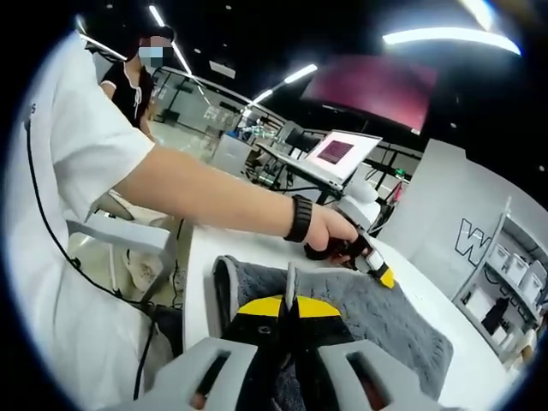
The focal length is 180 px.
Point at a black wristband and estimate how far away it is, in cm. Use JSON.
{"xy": [301, 205], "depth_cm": 24.1}
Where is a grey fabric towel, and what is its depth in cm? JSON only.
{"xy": [378, 312], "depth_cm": 19.7}
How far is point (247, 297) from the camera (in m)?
0.124
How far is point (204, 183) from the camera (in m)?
0.194
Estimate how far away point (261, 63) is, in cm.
300.8
